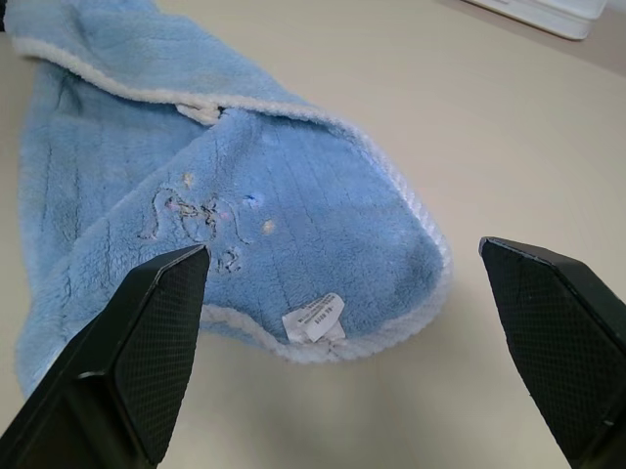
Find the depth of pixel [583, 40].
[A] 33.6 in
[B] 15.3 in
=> B
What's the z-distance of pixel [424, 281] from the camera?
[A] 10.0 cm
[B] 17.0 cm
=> B
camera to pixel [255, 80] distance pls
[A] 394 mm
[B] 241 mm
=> B
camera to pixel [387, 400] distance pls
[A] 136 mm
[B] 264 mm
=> A
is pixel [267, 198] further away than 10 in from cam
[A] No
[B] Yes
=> A
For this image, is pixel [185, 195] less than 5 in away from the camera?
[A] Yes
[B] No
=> B
